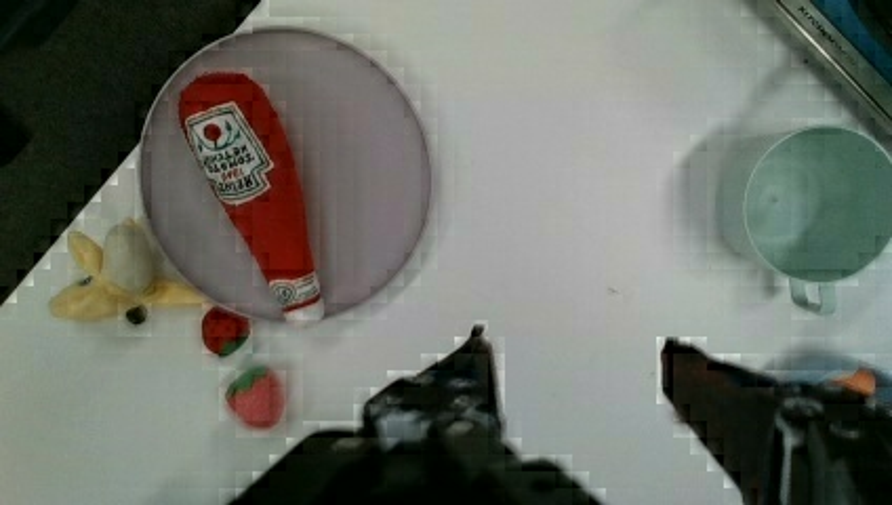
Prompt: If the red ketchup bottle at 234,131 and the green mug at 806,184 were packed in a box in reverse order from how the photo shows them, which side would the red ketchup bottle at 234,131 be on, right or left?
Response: Right

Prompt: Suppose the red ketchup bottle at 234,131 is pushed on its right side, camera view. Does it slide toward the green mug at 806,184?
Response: No

